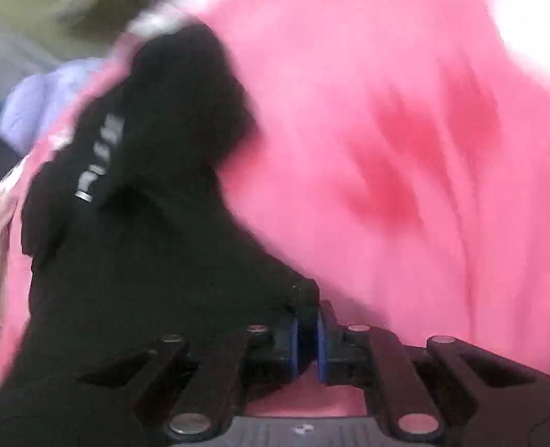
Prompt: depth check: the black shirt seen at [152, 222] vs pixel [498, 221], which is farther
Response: black shirt seen at [152, 222]

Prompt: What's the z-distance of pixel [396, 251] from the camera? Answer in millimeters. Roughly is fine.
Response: 203

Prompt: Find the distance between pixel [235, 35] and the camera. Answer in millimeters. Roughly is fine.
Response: 400

